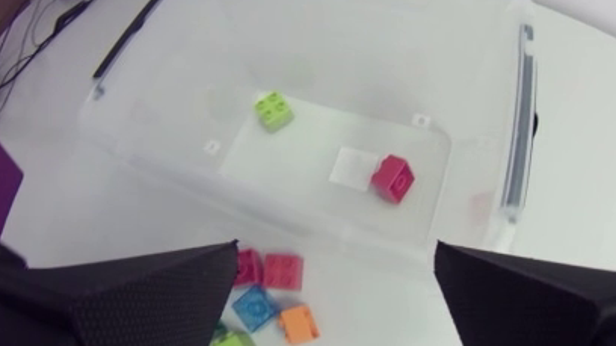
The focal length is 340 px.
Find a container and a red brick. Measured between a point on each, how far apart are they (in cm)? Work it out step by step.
Container: at (523, 74), depth ~ 17.3 cm
Red brick: at (394, 179), depth ~ 29.3 cm
Gap in the image plane ~ 8.7 cm
Depth gap = 29.3 - 17.3 = 12.0 cm
Straight-line distance = sqrt(gap in the image plane**2 + depth gap**2) = sqrt(8.7**2 + 12.0**2) = 14.8 cm
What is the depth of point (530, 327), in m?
0.055
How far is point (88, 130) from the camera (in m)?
0.188
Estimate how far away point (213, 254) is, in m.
0.088
